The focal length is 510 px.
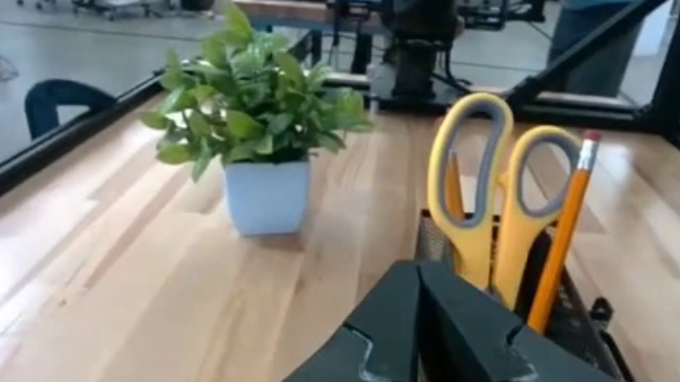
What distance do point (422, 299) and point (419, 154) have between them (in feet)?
1.690

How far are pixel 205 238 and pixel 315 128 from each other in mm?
133

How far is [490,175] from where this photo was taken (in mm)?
236

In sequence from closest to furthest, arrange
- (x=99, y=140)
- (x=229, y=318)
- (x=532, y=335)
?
(x=532, y=335), (x=229, y=318), (x=99, y=140)

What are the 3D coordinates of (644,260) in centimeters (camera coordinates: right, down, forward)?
(25.8, 5.9, 41.0)

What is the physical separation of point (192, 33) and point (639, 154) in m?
4.919

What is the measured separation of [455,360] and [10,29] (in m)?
5.624

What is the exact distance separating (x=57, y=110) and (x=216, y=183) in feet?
0.835

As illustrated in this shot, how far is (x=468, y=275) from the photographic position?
23.0 cm

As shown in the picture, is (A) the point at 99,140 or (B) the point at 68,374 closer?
(B) the point at 68,374

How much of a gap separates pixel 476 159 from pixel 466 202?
4.43 inches

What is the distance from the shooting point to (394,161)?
1.868ft

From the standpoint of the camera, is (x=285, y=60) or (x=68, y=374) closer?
(x=68, y=374)

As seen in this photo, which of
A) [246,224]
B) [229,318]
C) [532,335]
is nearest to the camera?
[532,335]

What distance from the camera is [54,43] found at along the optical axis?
4418 millimetres

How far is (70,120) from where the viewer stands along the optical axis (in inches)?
23.01

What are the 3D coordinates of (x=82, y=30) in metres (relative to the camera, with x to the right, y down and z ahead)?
(-2.337, -1.463, 4.833)

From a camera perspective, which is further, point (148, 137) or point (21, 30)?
point (21, 30)

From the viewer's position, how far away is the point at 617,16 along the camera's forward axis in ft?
2.115

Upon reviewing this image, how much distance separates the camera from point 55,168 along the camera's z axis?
0.513 m

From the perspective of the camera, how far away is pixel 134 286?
35.7 centimetres

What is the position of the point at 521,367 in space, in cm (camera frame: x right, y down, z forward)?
(2.2, 2.2, 6.1)

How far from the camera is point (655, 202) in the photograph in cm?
50.8
